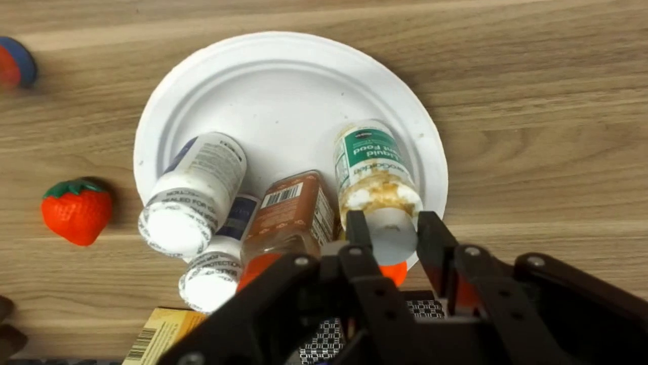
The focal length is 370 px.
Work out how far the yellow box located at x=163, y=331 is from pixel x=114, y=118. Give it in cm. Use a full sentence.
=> The straight-line distance between the yellow box located at x=163, y=331 and pixel x=114, y=118 is 19.3cm.
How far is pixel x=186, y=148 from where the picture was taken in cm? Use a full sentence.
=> Seen from the camera, pixel x=186, y=148 lies at a depth of 24.1cm.
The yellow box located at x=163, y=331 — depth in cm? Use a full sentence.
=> The camera's distance to the yellow box located at x=163, y=331 comes out to 33.6cm.
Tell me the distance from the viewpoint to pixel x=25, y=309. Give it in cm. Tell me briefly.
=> The camera sees pixel x=25, y=309 at a depth of 38.3cm.
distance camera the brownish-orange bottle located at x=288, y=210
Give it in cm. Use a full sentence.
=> The camera is separated from the brownish-orange bottle located at x=288, y=210 by 22.9cm.
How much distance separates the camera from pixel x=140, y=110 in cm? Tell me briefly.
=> The camera depth at pixel x=140, y=110 is 26.1cm.
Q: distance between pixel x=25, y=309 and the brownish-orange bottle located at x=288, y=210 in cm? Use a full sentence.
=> From pixel x=25, y=309 to the brownish-orange bottle located at x=288, y=210 it is 34.4cm.
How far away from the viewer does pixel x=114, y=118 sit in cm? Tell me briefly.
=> Pixel x=114, y=118 has a depth from the camera of 26.6cm.
